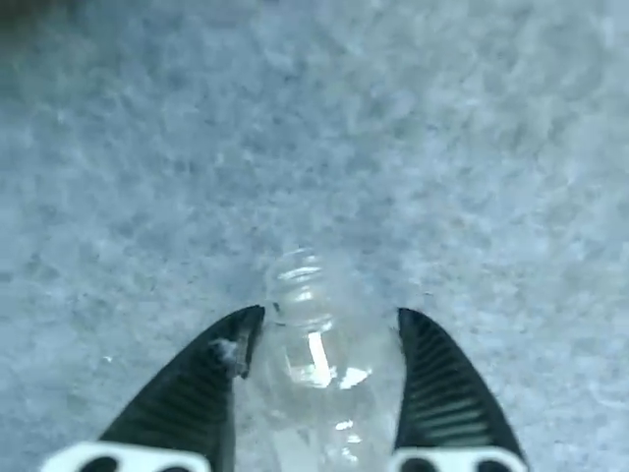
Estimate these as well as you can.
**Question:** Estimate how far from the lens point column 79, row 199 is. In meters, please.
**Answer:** About 0.117 meters from the camera.

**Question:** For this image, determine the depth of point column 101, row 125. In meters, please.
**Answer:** Point column 101, row 125 sits about 0.109 meters away.

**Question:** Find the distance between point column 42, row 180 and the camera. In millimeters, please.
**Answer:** Looks like 116 millimeters.

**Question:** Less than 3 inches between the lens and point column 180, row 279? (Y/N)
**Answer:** N.

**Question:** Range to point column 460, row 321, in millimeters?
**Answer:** That's 129 millimeters.

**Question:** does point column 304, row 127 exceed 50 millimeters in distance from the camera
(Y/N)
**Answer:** Y.

